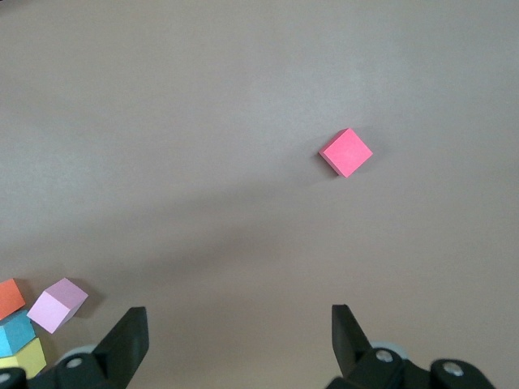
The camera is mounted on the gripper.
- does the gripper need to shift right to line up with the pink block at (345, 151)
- yep
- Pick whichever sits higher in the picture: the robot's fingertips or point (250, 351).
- the robot's fingertips
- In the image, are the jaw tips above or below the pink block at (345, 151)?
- below
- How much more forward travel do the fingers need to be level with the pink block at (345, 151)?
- 37.1 centimetres
